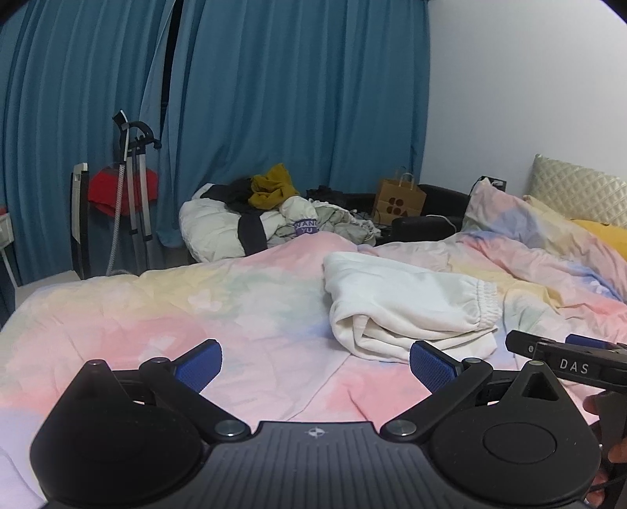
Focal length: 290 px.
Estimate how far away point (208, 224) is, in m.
1.247
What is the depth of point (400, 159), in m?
2.028
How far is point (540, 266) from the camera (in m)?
0.766
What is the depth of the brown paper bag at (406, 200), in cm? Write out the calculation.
Physical size ≈ 33.5 cm
Endpoints: (374, 202), (425, 200)
Apparent size = √((425 - 374)² + (202 - 200)²) = 51 px
Depth = focal length × physical size / apparent size = 290 × 33.5 / 51 = 190.5 cm
